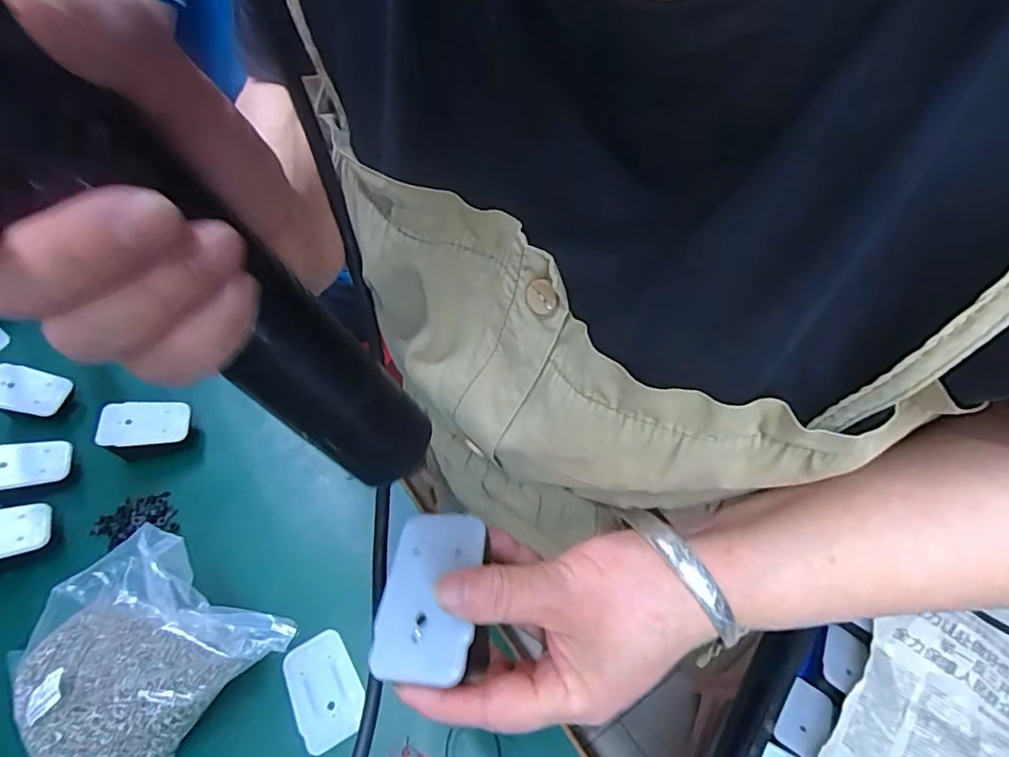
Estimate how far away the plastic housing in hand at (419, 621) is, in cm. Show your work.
Edges: (443, 513), (416, 686)
Physical span ≈ 7.5 cm
Span in the image = √((443 − 416)² + (686 − 513)²) = 175 px
Focal length ≈ 560 px
Depth = focal length × physical span / span in the image = 560 × 7.5 / 175 = 24.0 cm
